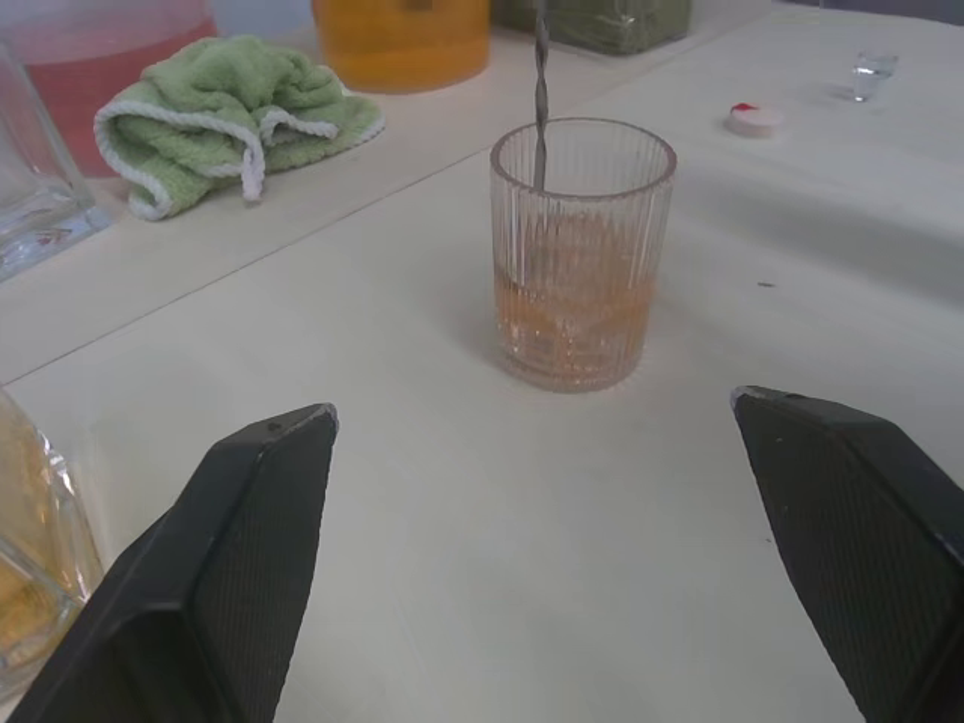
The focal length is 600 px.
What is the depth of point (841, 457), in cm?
7.3
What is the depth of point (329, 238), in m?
0.36
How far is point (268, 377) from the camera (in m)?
0.28
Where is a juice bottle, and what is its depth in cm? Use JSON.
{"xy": [386, 45], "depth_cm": 50.0}
